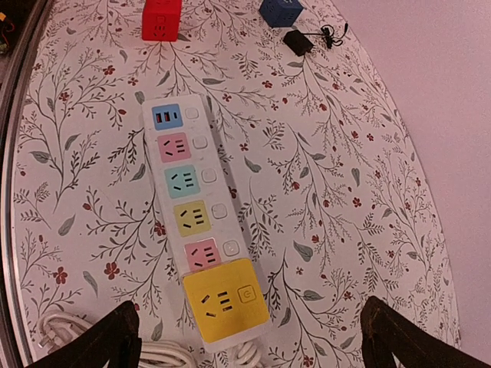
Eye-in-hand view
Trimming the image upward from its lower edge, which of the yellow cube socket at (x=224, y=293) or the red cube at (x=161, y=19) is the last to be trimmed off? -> the red cube
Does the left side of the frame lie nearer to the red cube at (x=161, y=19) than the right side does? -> yes
